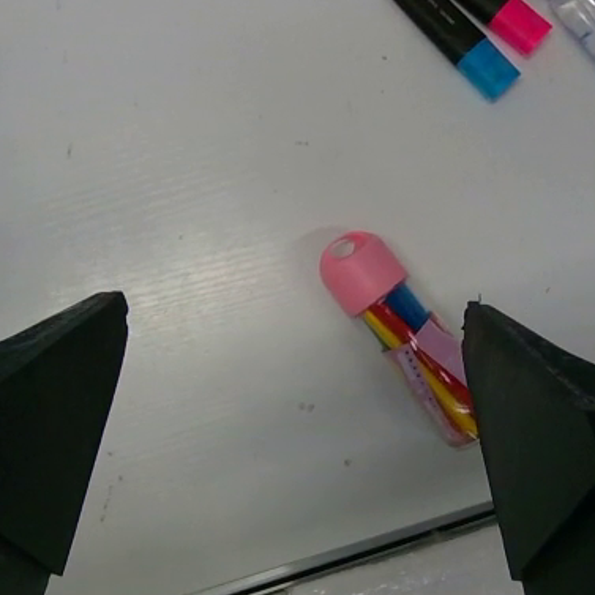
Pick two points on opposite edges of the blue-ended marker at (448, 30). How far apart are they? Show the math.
Actual size ≈ 2.4 cm
Edge pixels: (435, 43), (464, 16)
Size in pixels = √((464 − 435)² + (43 − 16)²) = 40 px
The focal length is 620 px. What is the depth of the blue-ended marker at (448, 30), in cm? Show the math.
Depth = focal length × actual size / size in pixels = 620 × 2.4 / 40 = 37.2 cm
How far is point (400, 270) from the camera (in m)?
0.349
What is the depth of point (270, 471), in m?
0.361
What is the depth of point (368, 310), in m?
0.341
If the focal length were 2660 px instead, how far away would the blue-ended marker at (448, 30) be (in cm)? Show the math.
Depth = focal length × actual size / size in pixels = 2660 × 2.4 / 40 = 159.6 cm
